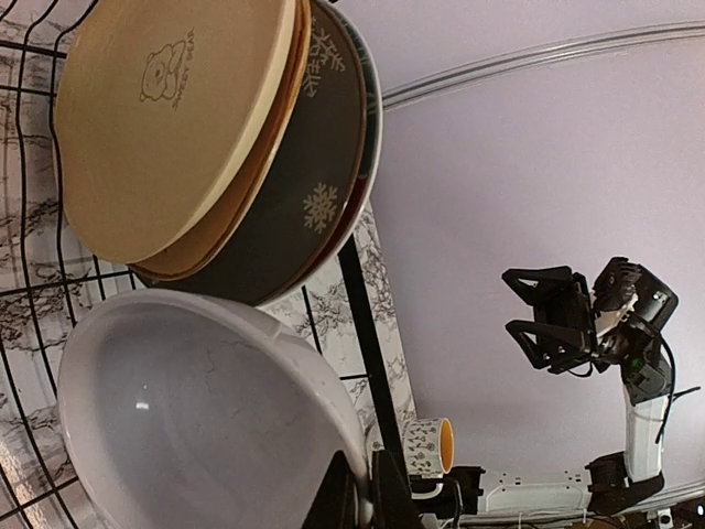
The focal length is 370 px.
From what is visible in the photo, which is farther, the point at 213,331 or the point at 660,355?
the point at 660,355

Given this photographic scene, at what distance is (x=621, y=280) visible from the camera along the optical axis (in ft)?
0.916

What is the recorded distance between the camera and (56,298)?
191mm

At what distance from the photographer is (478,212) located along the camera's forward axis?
0.714 metres

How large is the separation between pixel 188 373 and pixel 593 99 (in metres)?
0.808

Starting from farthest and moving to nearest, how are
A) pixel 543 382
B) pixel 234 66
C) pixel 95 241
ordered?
pixel 543 382 > pixel 95 241 > pixel 234 66

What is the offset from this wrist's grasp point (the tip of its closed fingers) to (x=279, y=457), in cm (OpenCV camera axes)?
(-3.2, 1.8, 3.6)

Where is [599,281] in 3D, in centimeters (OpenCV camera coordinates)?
(23.8, 0.9, 31.6)

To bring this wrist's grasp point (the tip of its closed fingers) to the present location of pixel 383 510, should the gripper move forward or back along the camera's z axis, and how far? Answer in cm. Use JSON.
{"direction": "back", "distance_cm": 3.0}

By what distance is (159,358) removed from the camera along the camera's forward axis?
0.126 metres

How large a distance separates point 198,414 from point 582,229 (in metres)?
0.720

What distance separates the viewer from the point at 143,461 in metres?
0.124

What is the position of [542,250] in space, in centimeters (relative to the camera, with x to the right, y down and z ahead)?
(35.9, -4.3, 66.9)

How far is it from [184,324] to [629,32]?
0.892 metres

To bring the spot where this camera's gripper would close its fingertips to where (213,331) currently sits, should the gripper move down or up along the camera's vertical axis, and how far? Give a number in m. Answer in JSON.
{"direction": "up", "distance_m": 0.033}

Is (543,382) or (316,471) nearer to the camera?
(316,471)

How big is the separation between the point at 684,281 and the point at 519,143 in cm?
44.7

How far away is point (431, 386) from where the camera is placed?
0.782 m

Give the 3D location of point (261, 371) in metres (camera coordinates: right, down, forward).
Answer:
(-0.035, 0.036, 0.127)

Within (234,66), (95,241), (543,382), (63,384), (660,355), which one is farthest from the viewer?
(543,382)

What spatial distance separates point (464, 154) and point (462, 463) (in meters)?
0.686

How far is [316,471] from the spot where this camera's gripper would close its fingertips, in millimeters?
38

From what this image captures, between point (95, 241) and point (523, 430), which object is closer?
point (95, 241)

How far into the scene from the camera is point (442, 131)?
2.384 ft

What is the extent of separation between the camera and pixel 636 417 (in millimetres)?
380

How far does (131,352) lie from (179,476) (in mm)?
58

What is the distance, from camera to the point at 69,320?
0.645 ft
